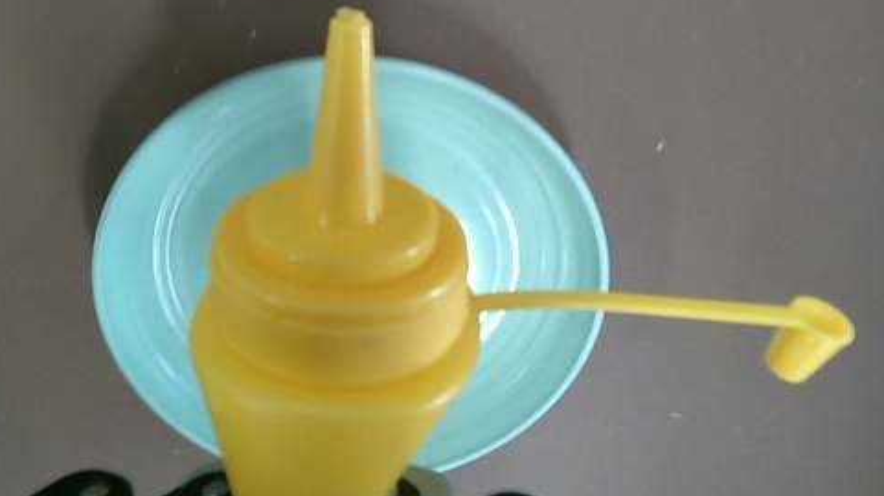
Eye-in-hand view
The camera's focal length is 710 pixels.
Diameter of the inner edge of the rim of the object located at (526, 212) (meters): 0.188 meters
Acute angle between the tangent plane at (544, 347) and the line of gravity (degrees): 49°
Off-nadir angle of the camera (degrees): 32°
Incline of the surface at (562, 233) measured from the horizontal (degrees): 33°
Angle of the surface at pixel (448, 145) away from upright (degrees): 75°
